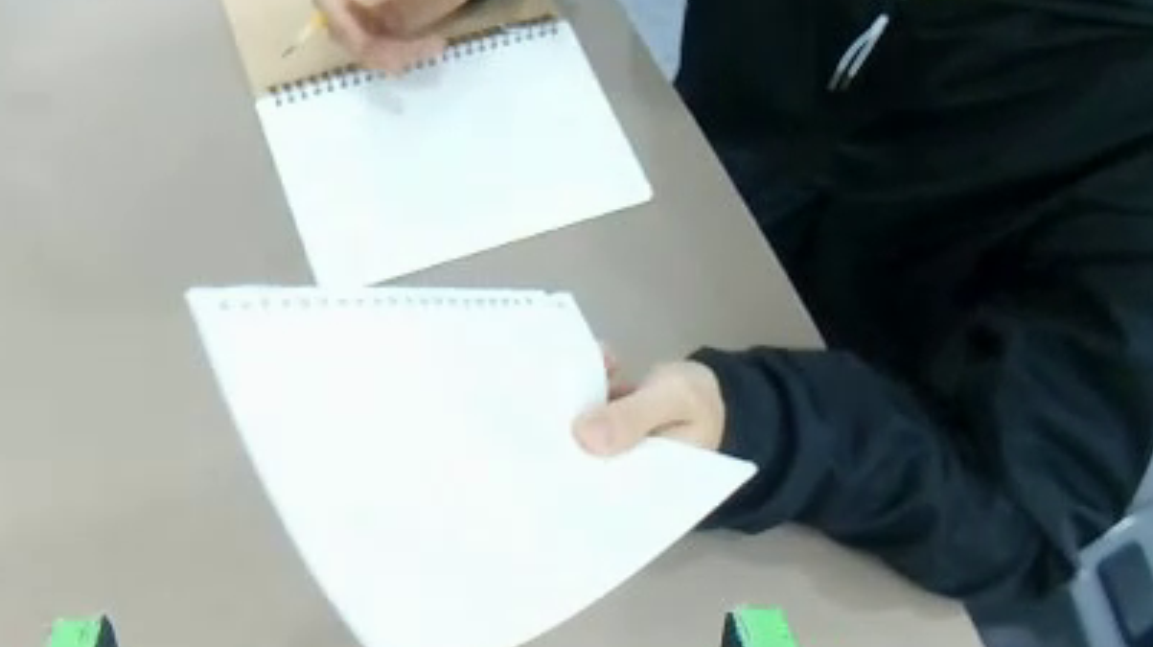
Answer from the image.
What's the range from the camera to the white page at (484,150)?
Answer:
I'd say 61.7 cm.
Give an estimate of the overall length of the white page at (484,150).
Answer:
I make the white page at (484,150) about 20.5 cm.
